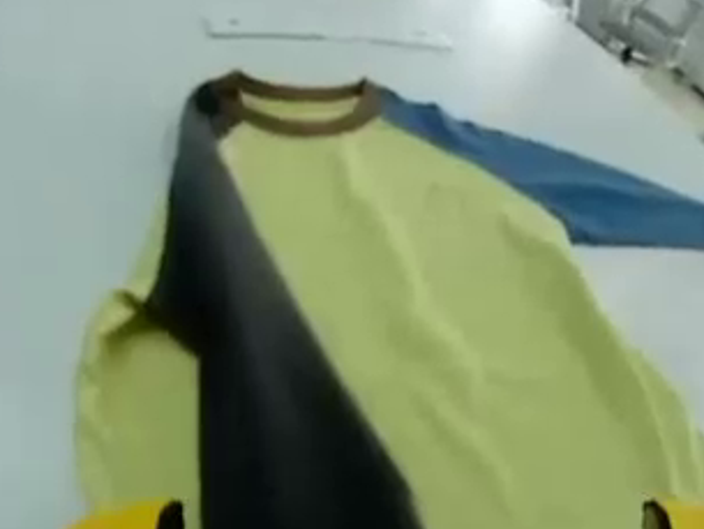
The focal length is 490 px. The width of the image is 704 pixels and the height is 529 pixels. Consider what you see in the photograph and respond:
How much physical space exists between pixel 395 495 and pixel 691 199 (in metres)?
0.515

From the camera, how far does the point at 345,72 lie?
45.7cm

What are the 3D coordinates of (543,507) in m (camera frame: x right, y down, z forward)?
(0.096, 0.124, 0.214)

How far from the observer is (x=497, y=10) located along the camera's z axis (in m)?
0.757

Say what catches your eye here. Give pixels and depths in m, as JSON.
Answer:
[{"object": "yellow shirt", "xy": [437, 382], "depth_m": 0.252}, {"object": "outstretched blue sleeve", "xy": [587, 190], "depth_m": 0.417}]

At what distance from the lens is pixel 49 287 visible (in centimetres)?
23.6

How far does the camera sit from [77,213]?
0.895 feet

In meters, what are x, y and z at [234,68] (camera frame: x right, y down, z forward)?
(-0.112, -0.181, 0.419)

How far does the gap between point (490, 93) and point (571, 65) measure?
0.272 metres

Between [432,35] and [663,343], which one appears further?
[432,35]

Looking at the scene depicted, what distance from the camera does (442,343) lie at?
269 mm

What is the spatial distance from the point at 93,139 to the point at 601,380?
1.275 ft

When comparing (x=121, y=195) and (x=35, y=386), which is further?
(x=121, y=195)

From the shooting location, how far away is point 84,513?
0.169 meters

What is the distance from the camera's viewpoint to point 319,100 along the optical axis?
40.0cm

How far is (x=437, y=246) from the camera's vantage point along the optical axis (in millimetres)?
318

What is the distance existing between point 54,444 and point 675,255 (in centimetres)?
50.5
